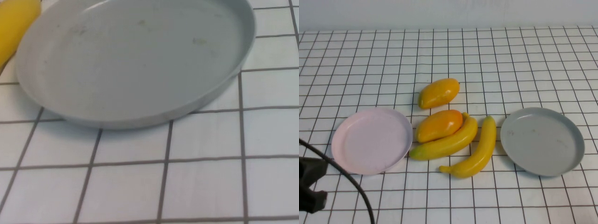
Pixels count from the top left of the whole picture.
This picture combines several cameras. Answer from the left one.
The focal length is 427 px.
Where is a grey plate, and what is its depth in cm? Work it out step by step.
Position in the image: (135, 46)
Edge pixels: (16, 71), (255, 28)
Span in pixels = √((255 - 16)² + (71 - 28)²) = 243 px
Real span ≈ 17.7 cm
Distance = focal length · real span / span in pixels = 427 · 17.7 / 243 = 31.1 cm
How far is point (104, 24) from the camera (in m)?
0.363
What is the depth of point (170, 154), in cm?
26.2
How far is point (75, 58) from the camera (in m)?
0.334
